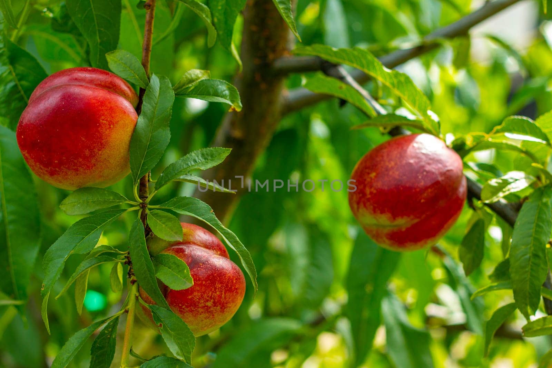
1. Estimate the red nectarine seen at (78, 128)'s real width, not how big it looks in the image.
6.5 cm
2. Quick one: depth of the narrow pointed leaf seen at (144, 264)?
37.5 cm
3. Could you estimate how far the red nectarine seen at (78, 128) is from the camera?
38.9 cm
